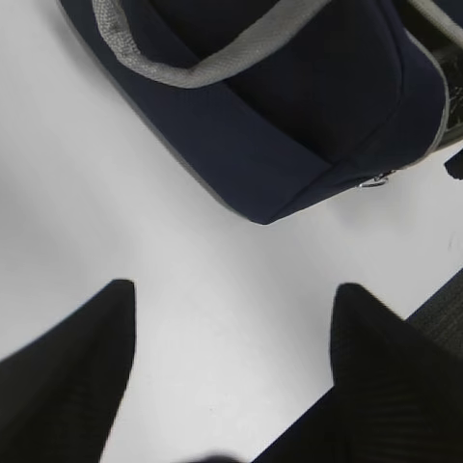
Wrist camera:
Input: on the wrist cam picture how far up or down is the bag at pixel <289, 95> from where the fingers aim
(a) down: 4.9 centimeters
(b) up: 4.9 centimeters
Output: b
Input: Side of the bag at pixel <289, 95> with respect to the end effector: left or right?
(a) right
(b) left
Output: a
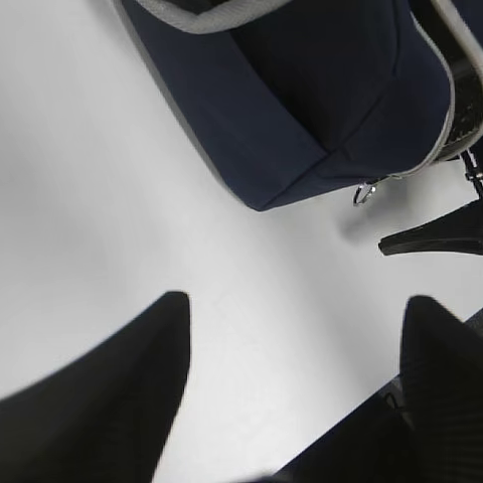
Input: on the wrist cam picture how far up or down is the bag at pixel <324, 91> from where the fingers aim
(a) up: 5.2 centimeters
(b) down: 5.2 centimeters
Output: a
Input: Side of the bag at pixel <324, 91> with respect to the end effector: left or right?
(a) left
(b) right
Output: b
